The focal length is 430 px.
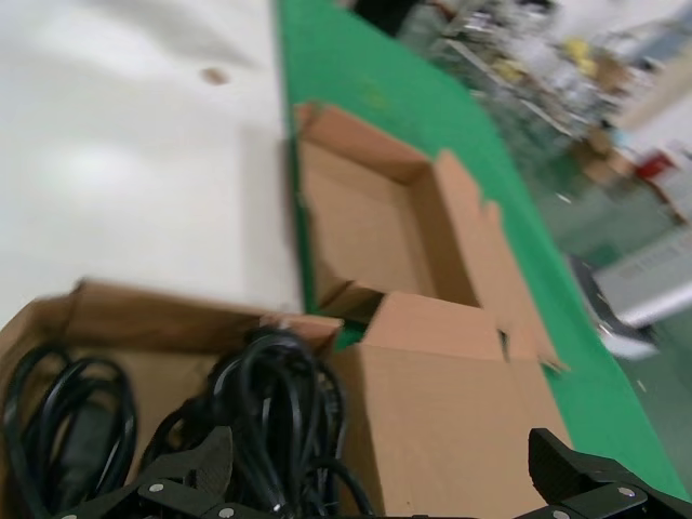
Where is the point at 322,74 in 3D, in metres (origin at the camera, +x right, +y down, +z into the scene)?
(-0.039, -0.287, 0.645)

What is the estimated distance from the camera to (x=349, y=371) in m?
0.323

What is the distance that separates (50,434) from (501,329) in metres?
0.407

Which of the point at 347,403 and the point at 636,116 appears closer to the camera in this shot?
the point at 347,403

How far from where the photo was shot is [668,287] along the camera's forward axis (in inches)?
81.94

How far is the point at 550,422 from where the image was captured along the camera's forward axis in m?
0.395

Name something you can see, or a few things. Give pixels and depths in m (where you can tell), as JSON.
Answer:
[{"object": "lid", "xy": [454, 423], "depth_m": 0.335}, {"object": "cords", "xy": [261, 401]}]

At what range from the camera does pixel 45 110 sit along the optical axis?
337 millimetres

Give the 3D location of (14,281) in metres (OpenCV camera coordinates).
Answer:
(-0.207, 0.012, 0.259)

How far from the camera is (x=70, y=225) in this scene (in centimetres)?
29.9

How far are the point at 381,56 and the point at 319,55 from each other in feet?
0.680

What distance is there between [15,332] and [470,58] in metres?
5.077

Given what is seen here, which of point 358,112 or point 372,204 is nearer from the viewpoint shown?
point 372,204

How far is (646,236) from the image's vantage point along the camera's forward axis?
481.0cm

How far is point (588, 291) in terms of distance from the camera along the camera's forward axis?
2214mm

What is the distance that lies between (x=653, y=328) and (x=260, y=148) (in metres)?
2.806

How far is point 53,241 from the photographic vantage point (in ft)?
0.936

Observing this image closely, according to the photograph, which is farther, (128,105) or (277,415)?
(128,105)
